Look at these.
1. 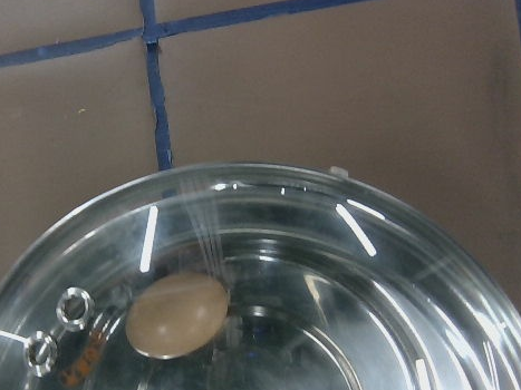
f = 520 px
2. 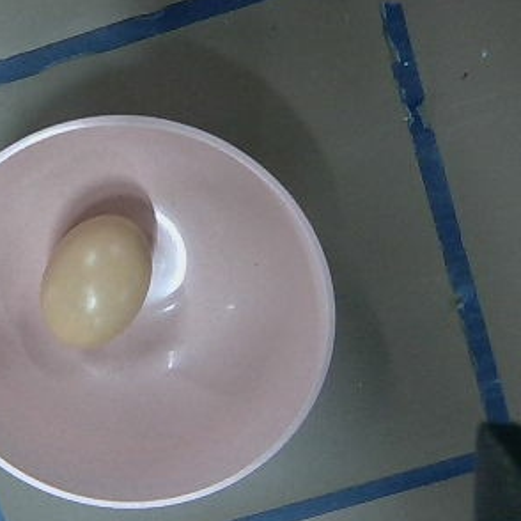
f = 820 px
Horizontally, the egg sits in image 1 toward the left.
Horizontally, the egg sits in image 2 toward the left.
